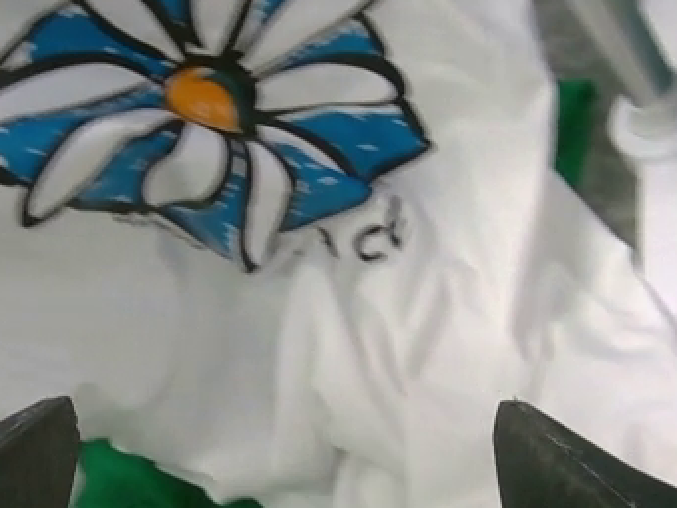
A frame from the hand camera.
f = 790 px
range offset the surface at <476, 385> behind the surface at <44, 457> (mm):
258
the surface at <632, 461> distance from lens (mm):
332
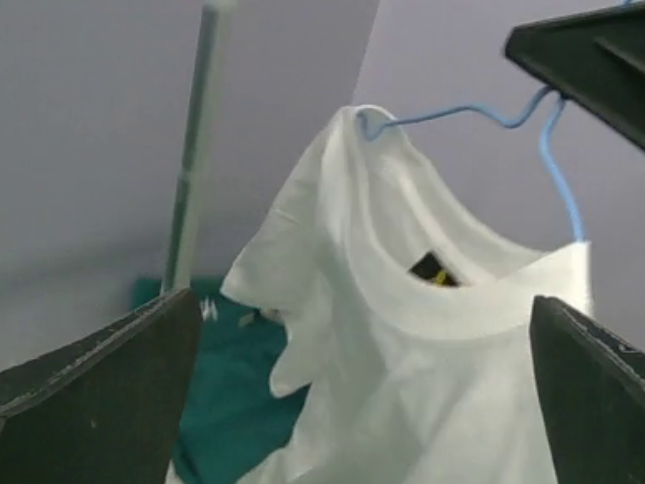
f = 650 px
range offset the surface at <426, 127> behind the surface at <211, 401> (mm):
157
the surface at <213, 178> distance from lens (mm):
910
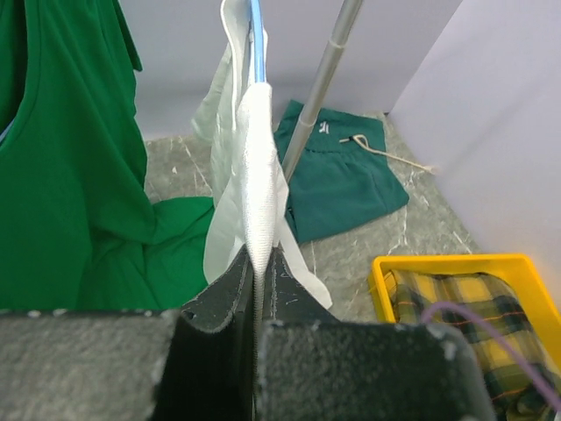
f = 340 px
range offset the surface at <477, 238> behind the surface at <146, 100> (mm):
137
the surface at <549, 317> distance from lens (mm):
658
